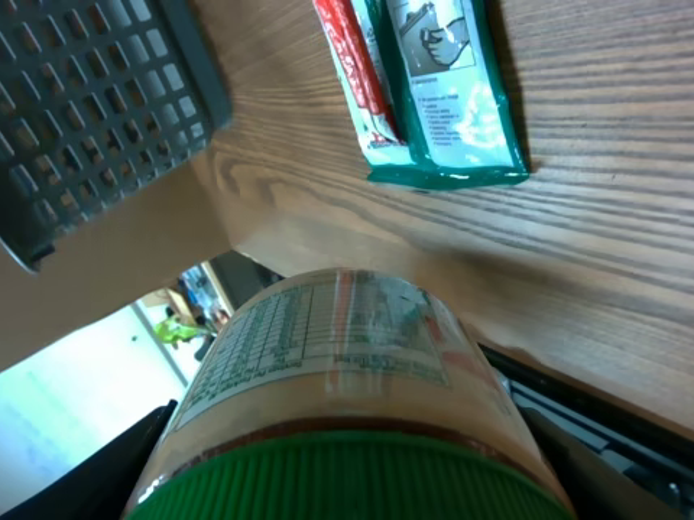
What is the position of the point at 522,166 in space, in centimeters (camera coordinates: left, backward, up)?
(-9.8, -25.9, 5.2)

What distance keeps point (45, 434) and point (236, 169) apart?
238.1cm

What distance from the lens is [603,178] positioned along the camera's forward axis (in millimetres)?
229

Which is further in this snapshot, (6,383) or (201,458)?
(6,383)

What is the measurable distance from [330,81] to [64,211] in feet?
1.016

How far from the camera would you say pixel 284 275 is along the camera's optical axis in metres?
0.762

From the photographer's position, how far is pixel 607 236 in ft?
0.800

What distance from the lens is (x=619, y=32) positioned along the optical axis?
0.189 metres

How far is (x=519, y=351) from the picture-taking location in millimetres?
362

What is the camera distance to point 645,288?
0.243 metres

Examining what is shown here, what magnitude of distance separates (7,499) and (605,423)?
9.688ft

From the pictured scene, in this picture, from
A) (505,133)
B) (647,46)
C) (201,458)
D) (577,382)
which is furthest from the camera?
(577,382)

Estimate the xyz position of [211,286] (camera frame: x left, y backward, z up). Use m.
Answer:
(0.592, -2.062, -0.117)

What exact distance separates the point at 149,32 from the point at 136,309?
2242 mm

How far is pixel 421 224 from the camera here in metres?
0.377

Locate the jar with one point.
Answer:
(341,360)

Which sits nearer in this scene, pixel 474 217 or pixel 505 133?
pixel 505 133

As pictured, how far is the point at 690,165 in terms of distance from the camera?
194 mm
